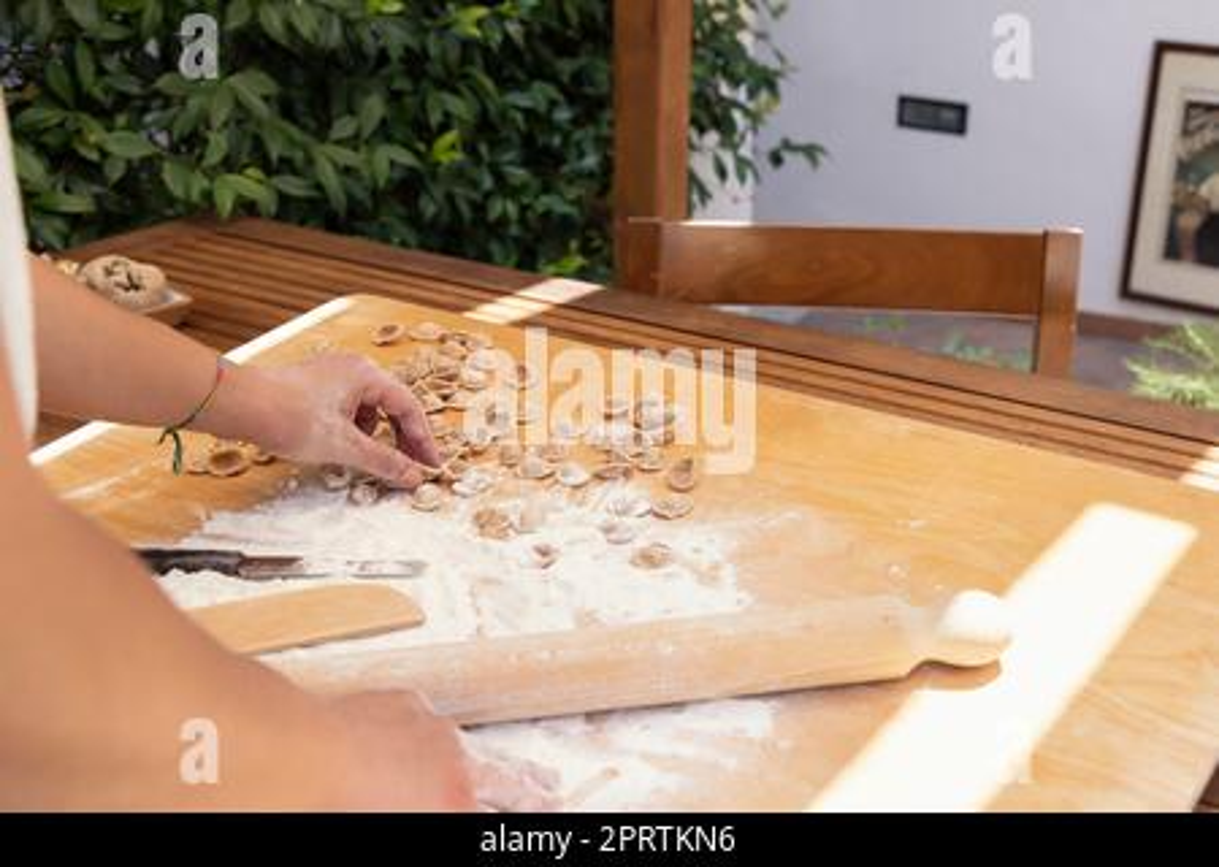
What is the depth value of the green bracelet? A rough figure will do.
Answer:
The depth of the green bracelet is 141 cm.
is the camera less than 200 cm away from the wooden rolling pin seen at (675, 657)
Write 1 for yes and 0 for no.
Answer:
1
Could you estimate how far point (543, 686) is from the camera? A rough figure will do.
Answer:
From where the picture was taken, point (543, 686) is about 120 cm away.
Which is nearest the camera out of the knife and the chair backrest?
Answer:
In the depth comparison of the knife and the chair backrest, the closer one is the knife.
